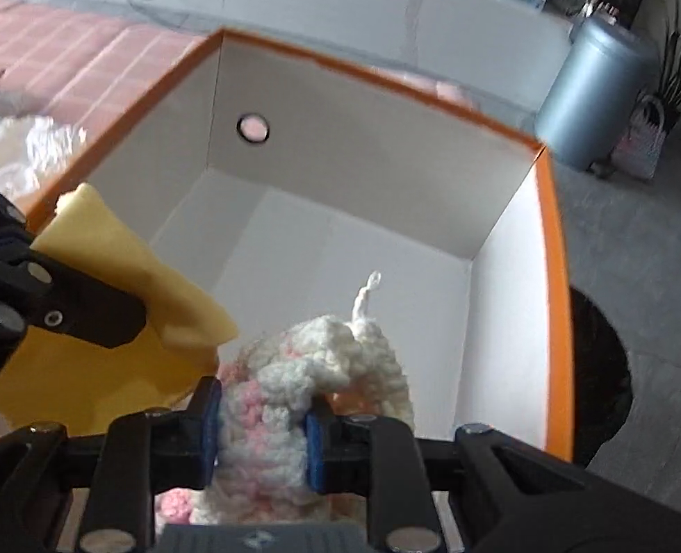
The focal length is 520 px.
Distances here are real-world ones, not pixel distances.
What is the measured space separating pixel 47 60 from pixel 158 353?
1.366ft

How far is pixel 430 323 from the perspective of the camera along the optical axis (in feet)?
1.078

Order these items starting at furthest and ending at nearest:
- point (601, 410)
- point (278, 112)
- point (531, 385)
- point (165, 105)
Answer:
1. point (601, 410)
2. point (278, 112)
3. point (165, 105)
4. point (531, 385)

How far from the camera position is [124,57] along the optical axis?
44.7 cm

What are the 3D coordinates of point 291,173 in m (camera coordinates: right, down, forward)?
(-0.033, -0.071, 0.352)

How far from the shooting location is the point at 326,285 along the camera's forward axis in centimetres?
32.7

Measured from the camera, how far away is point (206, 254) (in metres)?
0.317

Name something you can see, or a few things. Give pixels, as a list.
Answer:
- pink-and-white crocheted toy (311, 378)

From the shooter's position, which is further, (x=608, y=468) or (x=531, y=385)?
(x=608, y=468)

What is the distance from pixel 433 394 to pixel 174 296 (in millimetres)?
188

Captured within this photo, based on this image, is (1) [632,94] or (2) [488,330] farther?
(1) [632,94]

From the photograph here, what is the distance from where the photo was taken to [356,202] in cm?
35.6

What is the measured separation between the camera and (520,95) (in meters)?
1.482

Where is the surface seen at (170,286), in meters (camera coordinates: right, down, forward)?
(-0.050, 0.003, 0.150)

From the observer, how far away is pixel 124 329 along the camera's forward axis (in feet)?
0.495

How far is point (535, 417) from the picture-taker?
187 mm

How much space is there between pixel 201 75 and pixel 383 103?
10.8 cm

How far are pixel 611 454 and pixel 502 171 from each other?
757mm
